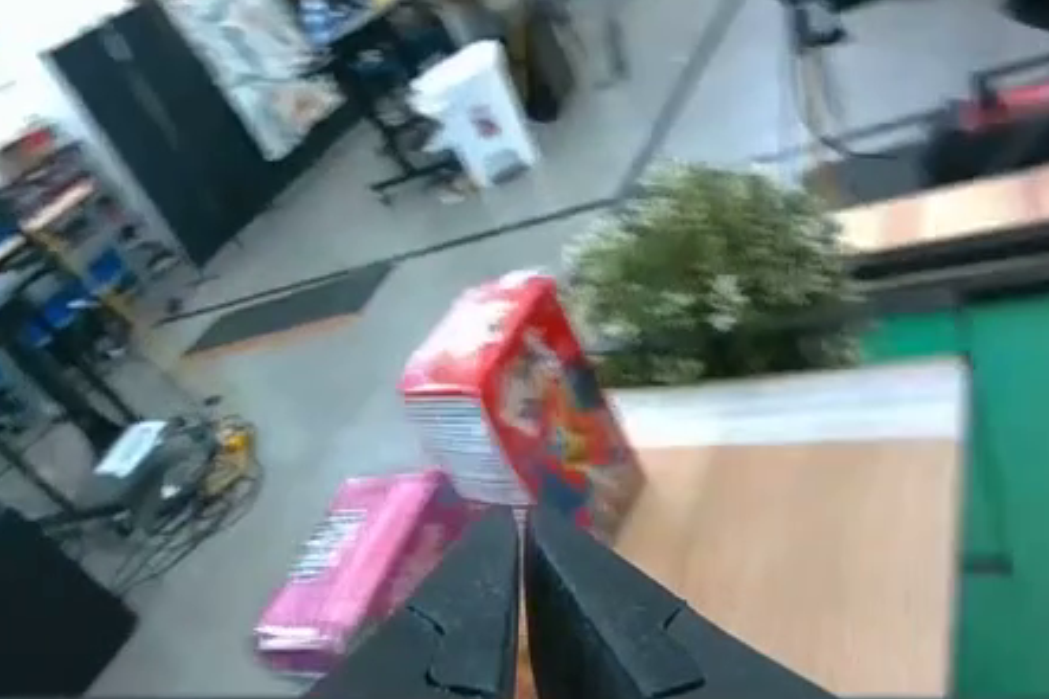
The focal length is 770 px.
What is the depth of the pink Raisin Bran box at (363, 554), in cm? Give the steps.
True size ≈ 7.6 cm
Edges: (271, 664), (435, 470)
Size in the image = √((435 - 271)² + (664 - 470)²) = 254 px
Distance from the camera = focal length · true size / size in the image = 770 · 7.6 / 254 = 23.0 cm
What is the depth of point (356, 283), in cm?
362.9
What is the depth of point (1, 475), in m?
3.15
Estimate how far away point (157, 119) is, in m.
4.39
